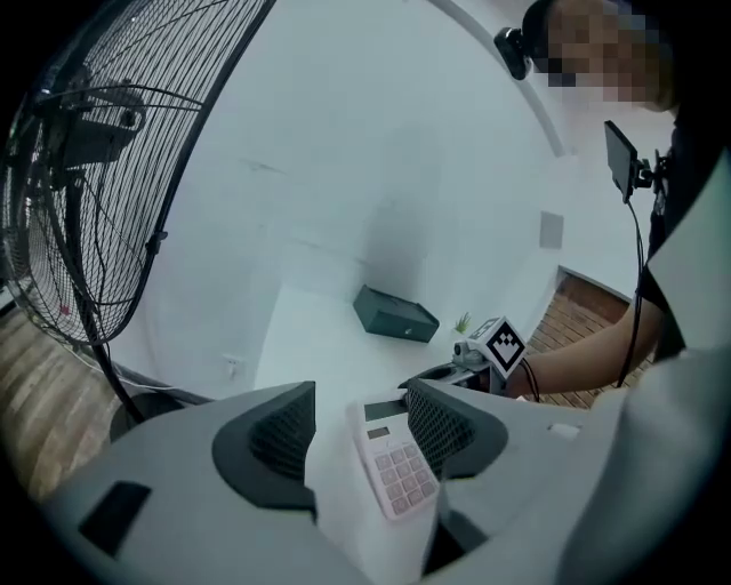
Which is further into the scene, point [281, 330] or point [394, 403]? Tell me briefly. Answer: Looks like point [281, 330].
Of point [356, 170] and point [418, 417], is the latter farther from the camera? Answer: no
How far away from the viewer does point [371, 255] sit? Answer in a sentence. Answer: Point [371, 255] sits about 0.532 m away.
does the camera sit more than 0.18 m from point [223, 251] Answer: yes
What depth does the camera see point [418, 210] at? Answer in a sentence. Answer: I'd say 0.519 m.
Please estimate how far point [281, 330] lies from point [371, 255]. Tell me briefly. Answer: Roughly 0.344 m.
What's the as-the-crow-flies distance from point [223, 251] to point [418, 210]? Tell me briefly. Answer: 0.600 m or so.
